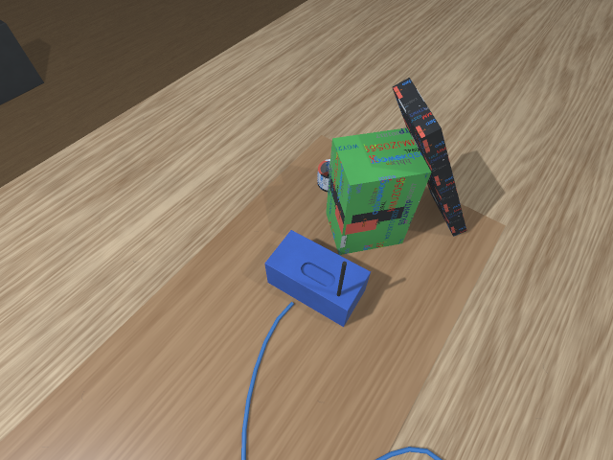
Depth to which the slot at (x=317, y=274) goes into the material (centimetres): 0.5
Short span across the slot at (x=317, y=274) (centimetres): 1.7
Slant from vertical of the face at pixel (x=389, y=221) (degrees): 0
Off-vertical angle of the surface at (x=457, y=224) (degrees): 0
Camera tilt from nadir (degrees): 35
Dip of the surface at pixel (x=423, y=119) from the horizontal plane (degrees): 28
